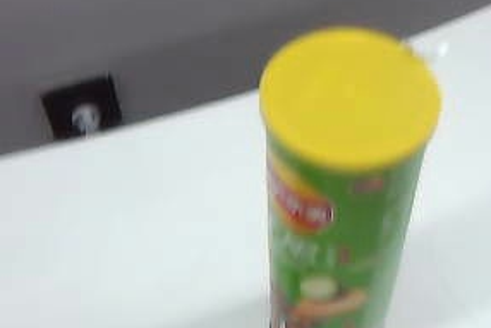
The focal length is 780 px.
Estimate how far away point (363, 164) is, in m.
0.283
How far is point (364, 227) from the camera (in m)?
0.321
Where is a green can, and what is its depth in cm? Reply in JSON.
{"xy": [349, 98], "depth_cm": 29.8}
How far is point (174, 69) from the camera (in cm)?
100.5
